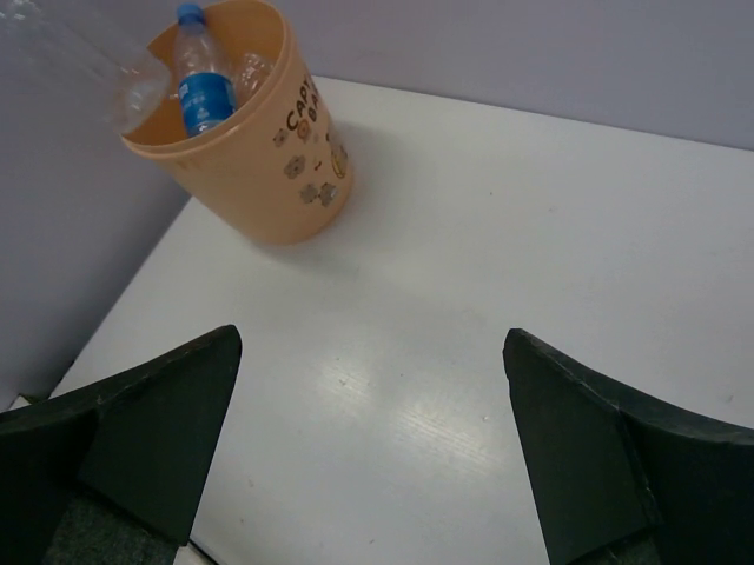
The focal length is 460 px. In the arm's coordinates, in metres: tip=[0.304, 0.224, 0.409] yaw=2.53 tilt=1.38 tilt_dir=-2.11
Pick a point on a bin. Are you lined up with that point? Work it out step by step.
Bin: pixel (273, 175)
Spot straight below the gripper: (501, 467)
Error right in the image ≈ -0.214 m
Error up in the image ≈ 0.308 m
Image right, in the arm's axes = (cos(yaw), sin(yaw)) = (cos(2.53), sin(2.53)) = (-0.819, 0.574)
Image up, in the arm's axes = (-sin(yaw), cos(yaw)) = (-0.574, -0.819)
Move = error right × image right + error up × image up = -0.214 × (-0.819, 0.574) + 0.308 × (-0.574, -0.819) = (-0.002, -0.375) m
New position = tip + move = (0.304, 0.224) + (-0.002, -0.375) = (0.302, -0.151) m
Distance to move = √((-0.002)² + (-0.375)²) = 0.375 m
Lined up (within 0.02 m)? 0.375 ≥ 0.02, so no
